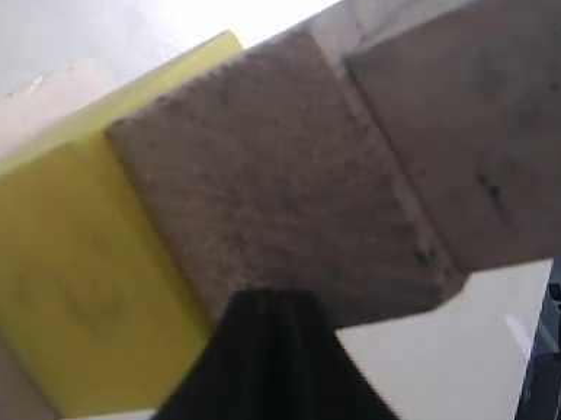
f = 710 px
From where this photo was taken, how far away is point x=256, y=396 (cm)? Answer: 8.7 centimetres
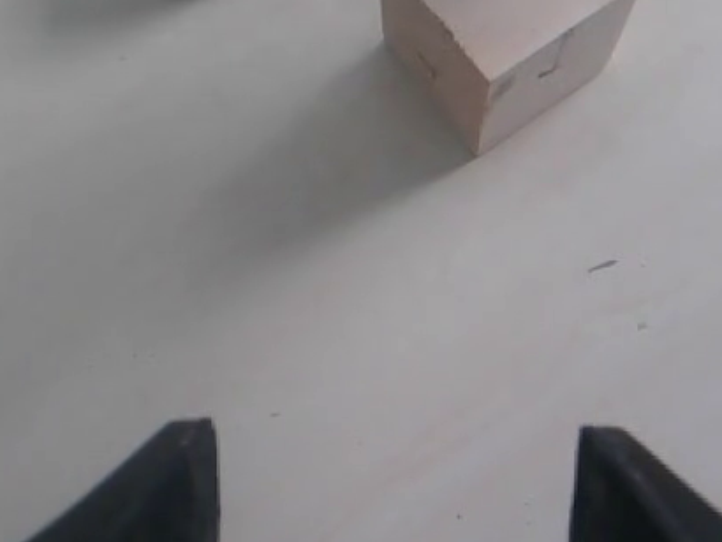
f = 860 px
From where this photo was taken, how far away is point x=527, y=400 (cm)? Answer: 38.5 centimetres
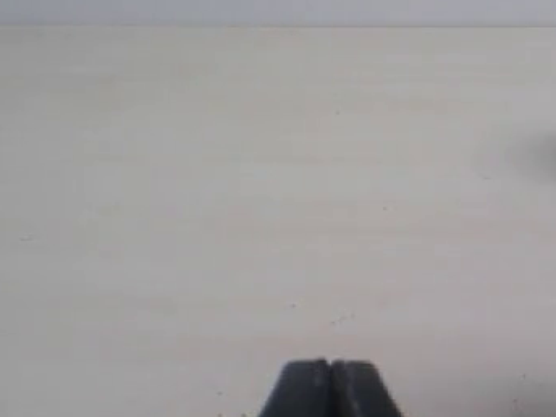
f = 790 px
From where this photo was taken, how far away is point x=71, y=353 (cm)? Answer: 37.7 centimetres
